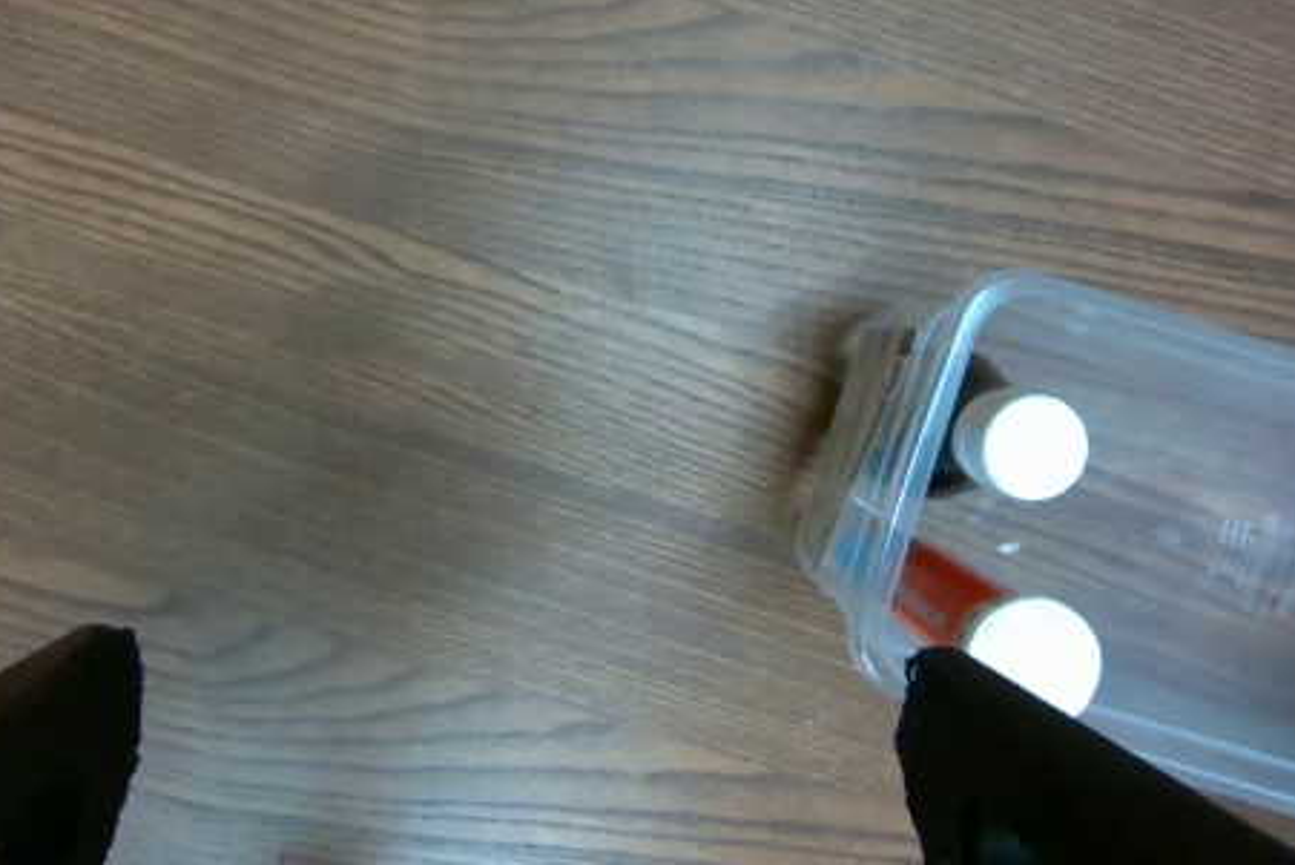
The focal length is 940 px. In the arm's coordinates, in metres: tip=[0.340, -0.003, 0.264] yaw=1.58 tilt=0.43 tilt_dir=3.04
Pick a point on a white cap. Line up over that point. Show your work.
White cap: at (1020, 435)
Going straight down, the gripper lands at: (481, 417)
Error right in the image ≈ 0.148 m
Error up in the image ≈ 0.007 m
Image right, in the arm's axes = (cos(yaw), sin(yaw)) = (cos(1.58), sin(1.58)) = (-0.009, 1.000)
Image up, in the arm's axes = (-sin(yaw), cos(yaw)) = (-1.000, -0.009)
Move = error right × image right + error up × image up = 0.148 × (-0.009, 1.000) + 0.007 × (-1.000, -0.009) = (-0.008, 0.148) m
New position = tip + move = (0.340, -0.003) + (-0.008, 0.148) = (0.332, 0.145) m
Length of the move = √((-0.008)² + 0.148²) = 0.148 m
Lined up before moving (within 0.02 m)? 0.148 ≥ 0.02, so no
